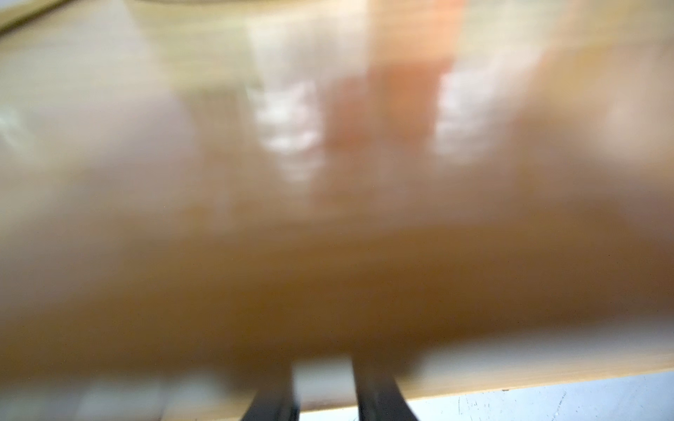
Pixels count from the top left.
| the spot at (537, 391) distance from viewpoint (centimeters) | 35.9 |
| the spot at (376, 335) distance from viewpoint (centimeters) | 9.3 |
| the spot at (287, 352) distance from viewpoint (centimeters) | 9.0 |
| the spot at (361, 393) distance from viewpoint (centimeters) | 8.5 |
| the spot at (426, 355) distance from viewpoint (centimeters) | 9.6 |
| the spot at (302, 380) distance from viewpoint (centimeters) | 8.0 |
